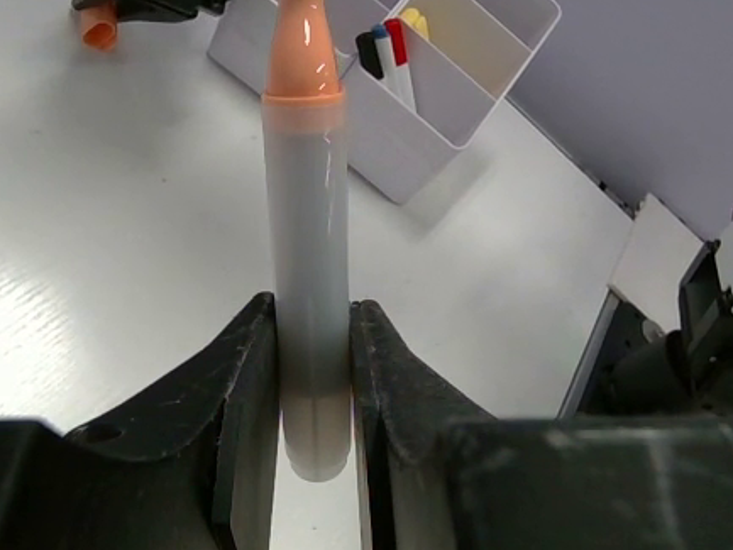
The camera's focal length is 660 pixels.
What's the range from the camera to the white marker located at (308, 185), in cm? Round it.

11 centimeters

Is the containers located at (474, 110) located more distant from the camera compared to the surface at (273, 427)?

Yes

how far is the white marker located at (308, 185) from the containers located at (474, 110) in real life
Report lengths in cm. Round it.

37 centimeters

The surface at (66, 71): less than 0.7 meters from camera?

Yes

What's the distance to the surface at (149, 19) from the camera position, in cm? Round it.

39 centimeters

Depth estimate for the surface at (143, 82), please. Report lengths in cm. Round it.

41 centimeters

